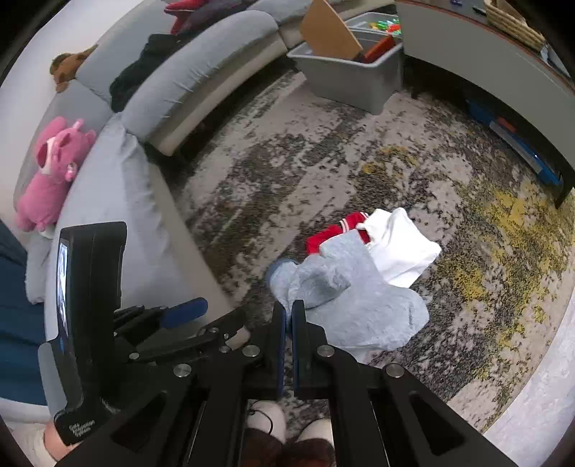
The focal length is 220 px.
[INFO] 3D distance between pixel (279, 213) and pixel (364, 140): 13.4 inches.
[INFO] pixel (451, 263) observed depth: 16.3 inches.
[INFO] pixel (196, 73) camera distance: 20.0 inches.
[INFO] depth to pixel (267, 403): 18.6 inches.
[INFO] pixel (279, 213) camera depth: 24.5 inches.
